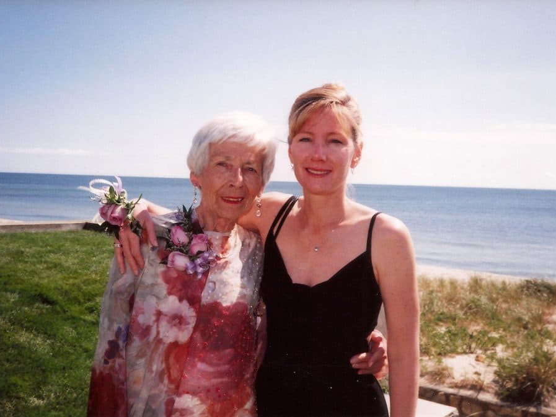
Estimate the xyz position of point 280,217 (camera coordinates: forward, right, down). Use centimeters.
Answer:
(268, 1, 5)

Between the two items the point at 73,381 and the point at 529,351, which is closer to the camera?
the point at 73,381

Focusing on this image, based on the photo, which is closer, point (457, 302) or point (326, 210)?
point (326, 210)

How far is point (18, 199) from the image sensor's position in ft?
180

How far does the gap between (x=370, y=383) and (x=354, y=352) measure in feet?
0.61

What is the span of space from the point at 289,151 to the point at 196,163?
0.49 meters

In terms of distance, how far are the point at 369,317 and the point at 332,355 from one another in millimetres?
249

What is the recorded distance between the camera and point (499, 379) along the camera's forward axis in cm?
520

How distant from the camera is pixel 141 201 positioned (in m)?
2.66

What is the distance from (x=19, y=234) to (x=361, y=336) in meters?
8.16

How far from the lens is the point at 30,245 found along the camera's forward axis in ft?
25.5

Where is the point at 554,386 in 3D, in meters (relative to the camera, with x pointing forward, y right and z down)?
(4.97, 2.78, 1.79)

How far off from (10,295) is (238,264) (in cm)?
443

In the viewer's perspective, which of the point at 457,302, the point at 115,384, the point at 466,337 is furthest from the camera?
the point at 457,302

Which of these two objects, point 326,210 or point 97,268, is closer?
point 326,210

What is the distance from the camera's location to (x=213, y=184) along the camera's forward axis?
7.95 ft

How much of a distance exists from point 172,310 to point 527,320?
6871mm

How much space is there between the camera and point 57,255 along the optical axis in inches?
289

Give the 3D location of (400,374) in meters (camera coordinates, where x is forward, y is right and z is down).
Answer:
(2.23, 0.56, 0.76)

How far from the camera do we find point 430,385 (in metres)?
5.26

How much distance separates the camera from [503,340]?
6518mm

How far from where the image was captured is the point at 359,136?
243 cm

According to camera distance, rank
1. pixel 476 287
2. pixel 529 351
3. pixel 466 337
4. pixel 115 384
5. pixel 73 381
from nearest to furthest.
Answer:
pixel 115 384, pixel 73 381, pixel 529 351, pixel 466 337, pixel 476 287
